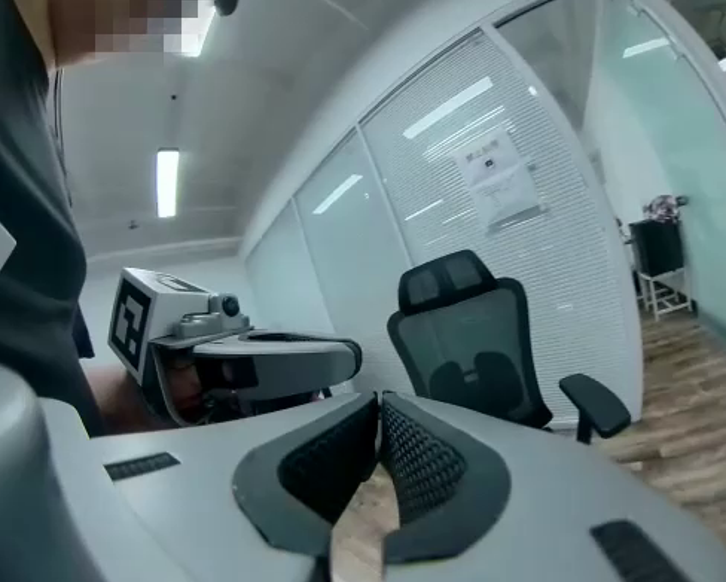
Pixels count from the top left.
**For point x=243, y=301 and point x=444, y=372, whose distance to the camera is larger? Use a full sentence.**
Between point x=444, y=372 and point x=243, y=301, the one that lies farther from the camera is point x=243, y=301.

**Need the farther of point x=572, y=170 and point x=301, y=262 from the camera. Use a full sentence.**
Ranking point x=572, y=170 and point x=301, y=262 by depth, the farther comes out as point x=301, y=262.

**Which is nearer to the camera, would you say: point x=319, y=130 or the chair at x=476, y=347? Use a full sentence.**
Depth-wise, of point x=319, y=130 and the chair at x=476, y=347, the nearer is the chair at x=476, y=347.

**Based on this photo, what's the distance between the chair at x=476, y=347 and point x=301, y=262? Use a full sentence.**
The chair at x=476, y=347 and point x=301, y=262 sit about 2.00 m from each other.

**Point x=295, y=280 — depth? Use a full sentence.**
The camera is separated from point x=295, y=280 by 2.50 m.

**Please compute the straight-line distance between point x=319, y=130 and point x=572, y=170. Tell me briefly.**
Straight-line distance, point x=319, y=130 to point x=572, y=170: 1.93 m.

